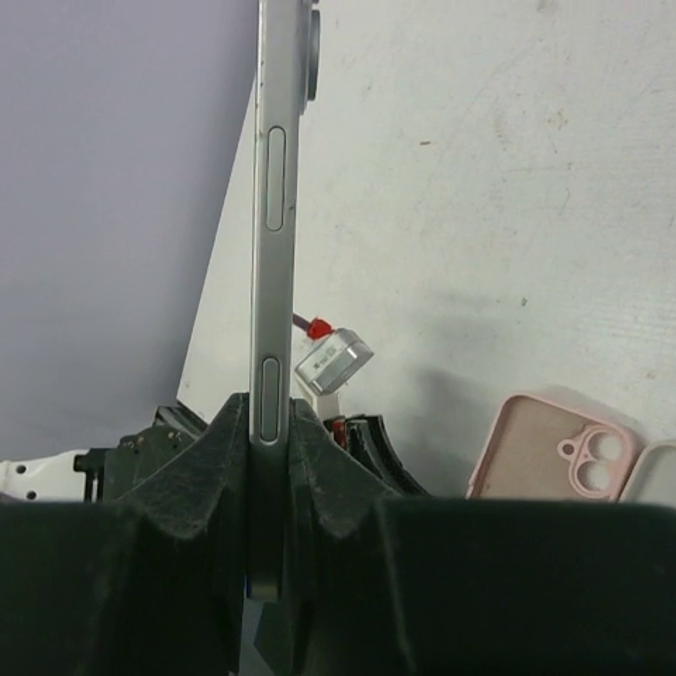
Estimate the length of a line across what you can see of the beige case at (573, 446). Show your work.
Physical size: about 8.9 cm
Endpoints: (486, 445), (635, 448)
Apparent size = sqrt((635 - 486)^2 + (448 - 445)^2) = 149 px
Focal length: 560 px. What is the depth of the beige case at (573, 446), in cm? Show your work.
Distance from the camera = focal length * physical size / apparent size = 560 * 8.9 / 149 = 33.4 cm
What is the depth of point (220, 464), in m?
0.093
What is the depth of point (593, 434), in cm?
31.5
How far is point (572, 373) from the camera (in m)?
0.334
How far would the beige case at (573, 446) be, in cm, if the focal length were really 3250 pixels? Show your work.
Distance from the camera = focal length * physical size / apparent size = 3250 * 8.9 / 149 = 194.1 cm
